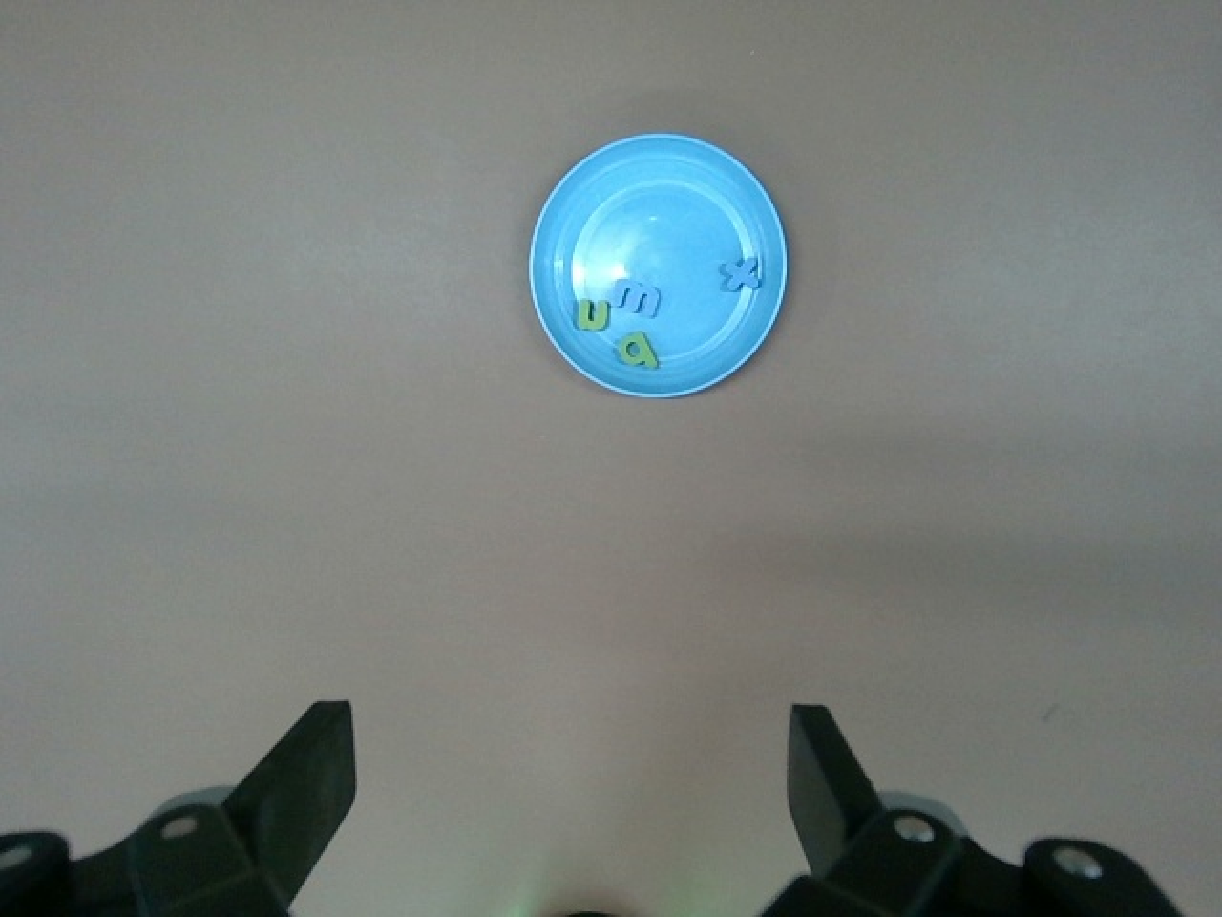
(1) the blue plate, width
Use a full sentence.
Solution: The breadth of the blue plate is about 7.8 inches.
